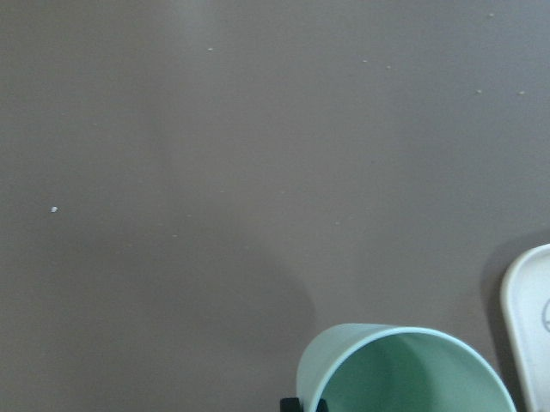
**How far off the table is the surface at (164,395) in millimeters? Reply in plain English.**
Relative to the table, the height of the surface at (164,395) is 0 mm.

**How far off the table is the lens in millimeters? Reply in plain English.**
The camera is 269 mm above the table.

